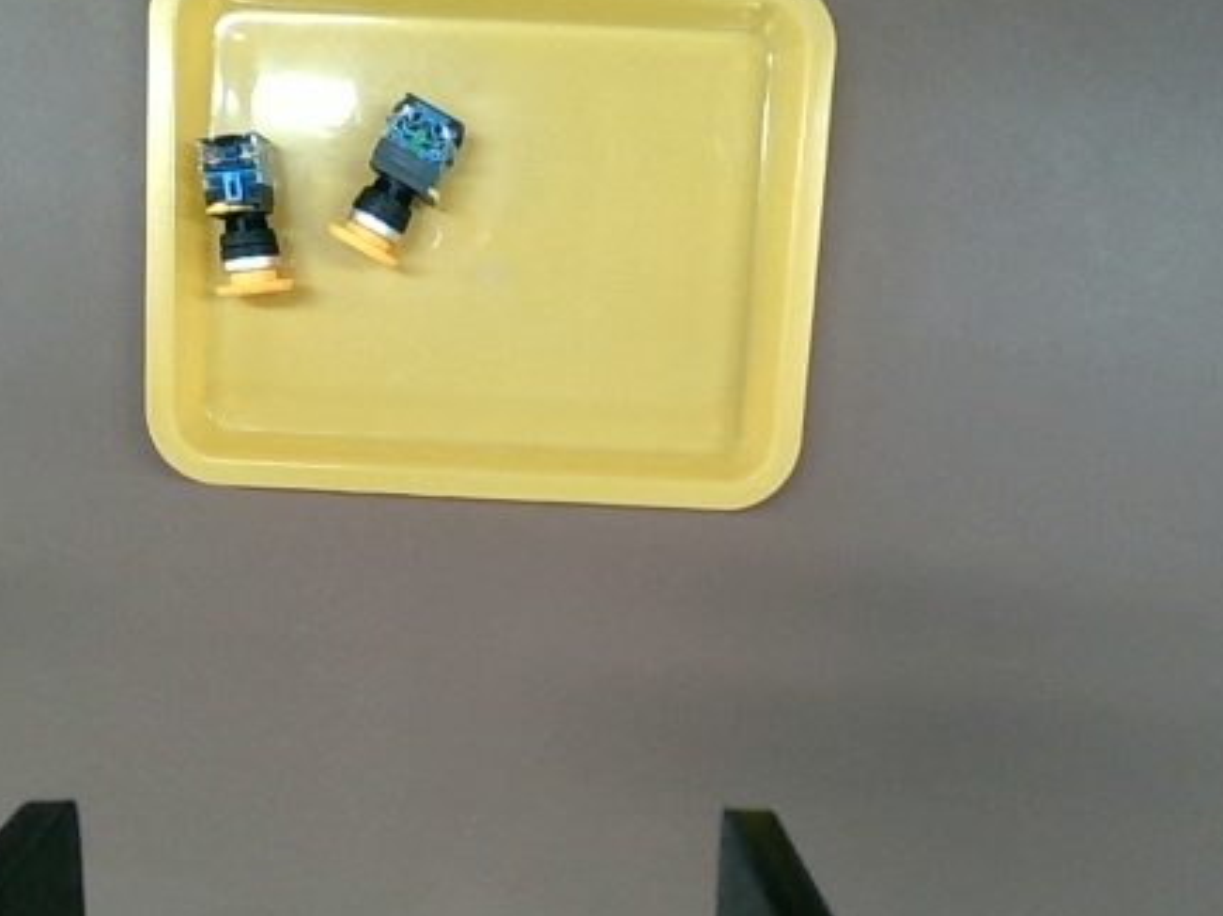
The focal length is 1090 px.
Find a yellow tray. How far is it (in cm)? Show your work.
Location: (584, 331)
Endpoints: (147, 211), (817, 242)
Span in the image = sqrt((817 - 147)^2 + (242 - 211)^2) = 671 px
Real span ≈ 33.5 cm
Depth = focal length * real span / span in the image = 1090 * 33.5 / 671 = 54.4 cm
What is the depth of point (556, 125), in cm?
56.0
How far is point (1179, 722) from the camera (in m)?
0.598
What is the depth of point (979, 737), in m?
0.601
